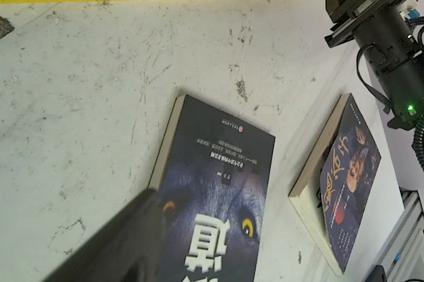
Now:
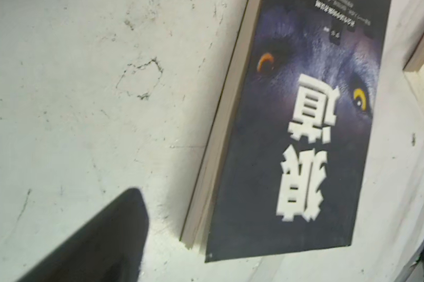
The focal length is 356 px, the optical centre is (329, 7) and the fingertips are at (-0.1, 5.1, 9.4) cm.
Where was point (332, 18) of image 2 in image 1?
[224, 163]
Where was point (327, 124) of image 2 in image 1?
[219, 254]
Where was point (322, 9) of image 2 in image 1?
[216, 158]
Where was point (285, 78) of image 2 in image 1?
[183, 219]
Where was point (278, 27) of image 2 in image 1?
[180, 179]
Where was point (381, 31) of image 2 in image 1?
[266, 167]
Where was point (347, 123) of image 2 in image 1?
[237, 250]
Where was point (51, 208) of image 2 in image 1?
out of view
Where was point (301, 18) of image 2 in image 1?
[198, 168]
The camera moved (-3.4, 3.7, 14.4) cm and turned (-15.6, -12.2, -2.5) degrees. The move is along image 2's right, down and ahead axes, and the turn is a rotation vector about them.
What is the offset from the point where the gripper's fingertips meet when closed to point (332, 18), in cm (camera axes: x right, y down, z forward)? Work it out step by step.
Match in image 1: (224, 163)
Lens distortion: small, but non-square pixels can throw off triangulation
Depth by eye ≈ 29.5 cm
Right of the camera = (x - centre x) * depth / focal length = (332 - 329) * 29.5 / 356 = 0.2 cm
Down from the camera = (y - centre y) * depth / focal length = (18 - 7) * 29.5 / 356 = 0.9 cm
From the fingertips = (right, down, depth) - fingertips = (0.2, 0.9, 29.5) - (-0.1, 5.1, 9.4) = (0.3, -4.2, 20.1) cm
Between the fingers? no
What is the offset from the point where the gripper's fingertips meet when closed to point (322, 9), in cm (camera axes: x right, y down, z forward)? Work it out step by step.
Match in image 1: (216, 158)
Lens distortion: small, but non-square pixels can throw off triangulation
Depth by eye ≈ 28.8 cm
Right of the camera = (x - centre x) * depth / focal length = (322 - 329) * 28.8 / 356 = -0.6 cm
Down from the camera = (y - centre y) * depth / focal length = (9 - 7) * 28.8 / 356 = 0.2 cm
From the fingertips = (right, down, depth) - fingertips = (-0.6, 0.2, 28.8) - (-0.1, 5.1, 9.4) = (-0.5, -4.9, 19.4) cm
Between the fingers? no
